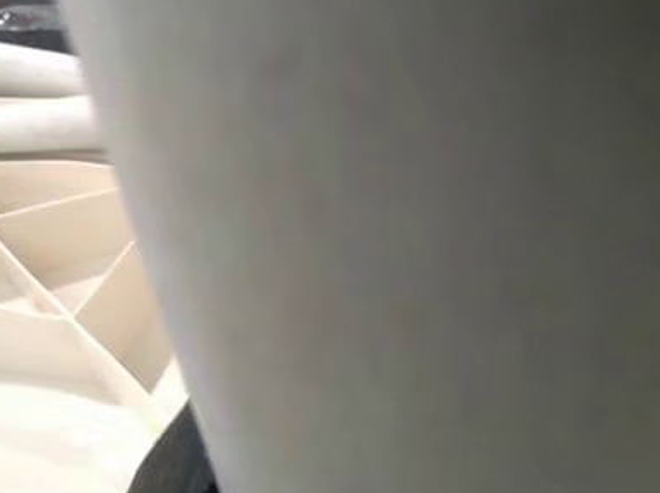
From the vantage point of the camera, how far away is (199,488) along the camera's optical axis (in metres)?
0.067

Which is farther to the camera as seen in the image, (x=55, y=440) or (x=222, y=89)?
(x=55, y=440)

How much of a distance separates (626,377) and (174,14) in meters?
0.040

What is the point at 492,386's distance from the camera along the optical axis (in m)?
0.049

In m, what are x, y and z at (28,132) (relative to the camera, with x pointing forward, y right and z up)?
(0.314, -0.133, 0.051)

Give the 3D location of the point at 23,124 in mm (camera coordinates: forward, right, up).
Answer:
(316, -136, 55)

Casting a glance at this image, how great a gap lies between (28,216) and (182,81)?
23.9 cm

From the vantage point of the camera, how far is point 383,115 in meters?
0.043

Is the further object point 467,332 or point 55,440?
point 55,440

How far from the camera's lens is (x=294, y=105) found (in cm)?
4.4

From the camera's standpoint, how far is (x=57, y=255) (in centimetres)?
26.3

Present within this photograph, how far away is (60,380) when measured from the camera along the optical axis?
0.711ft

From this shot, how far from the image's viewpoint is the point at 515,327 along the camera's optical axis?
4.7 centimetres

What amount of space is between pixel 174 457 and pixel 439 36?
0.049 metres

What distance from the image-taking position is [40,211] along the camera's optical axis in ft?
0.870

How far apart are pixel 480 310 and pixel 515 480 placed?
0.052 ft
